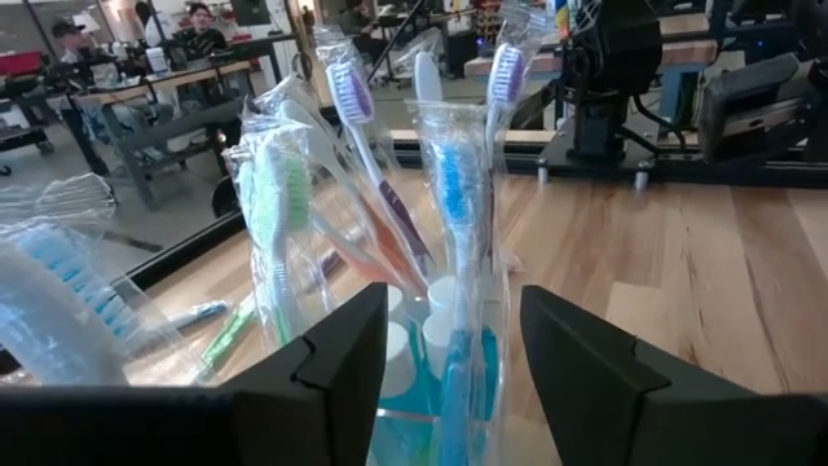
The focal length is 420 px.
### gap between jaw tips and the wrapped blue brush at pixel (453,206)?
It's 4.1 cm.

